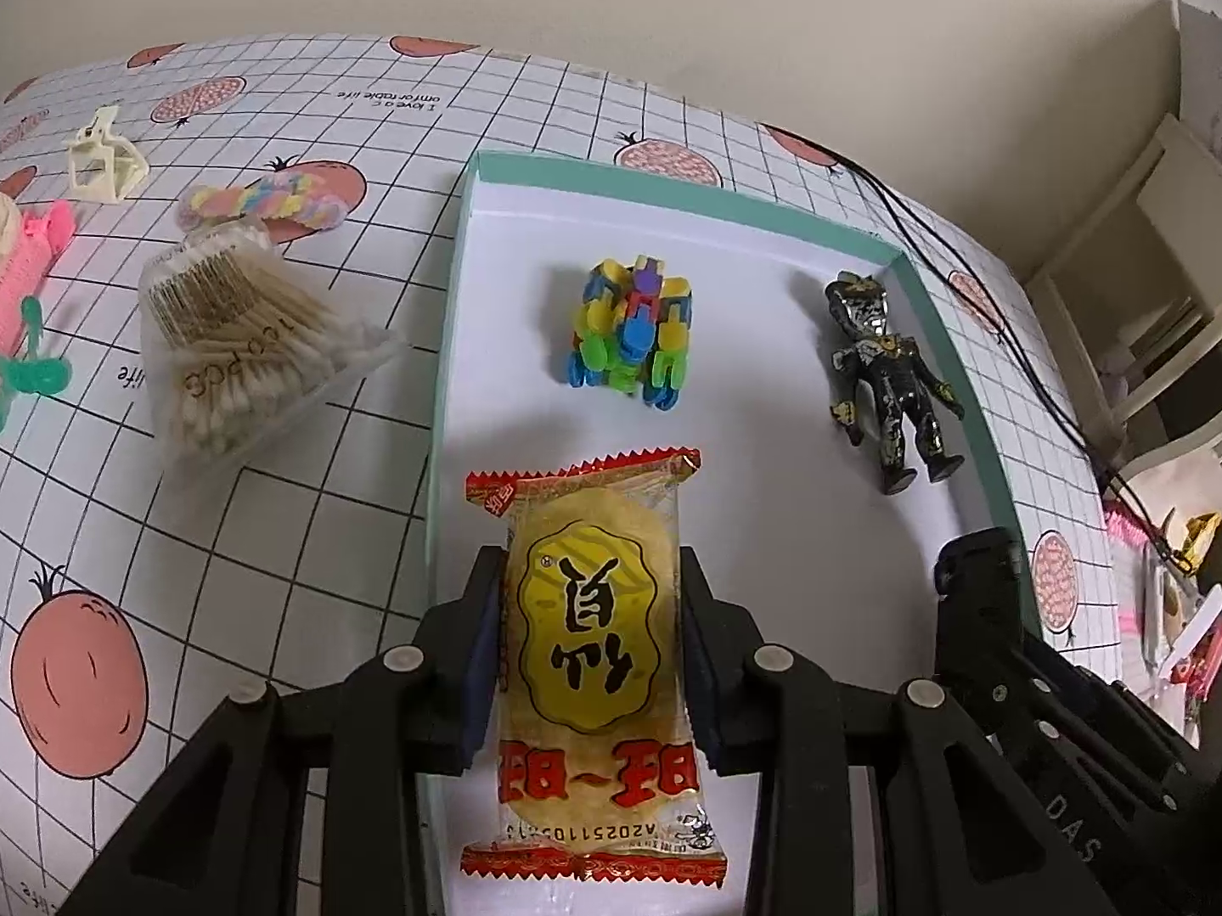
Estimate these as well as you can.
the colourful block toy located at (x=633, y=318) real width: 3.6cm
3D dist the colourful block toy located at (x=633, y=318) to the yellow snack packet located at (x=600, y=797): 12.3cm
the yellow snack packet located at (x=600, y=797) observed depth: 8.1cm
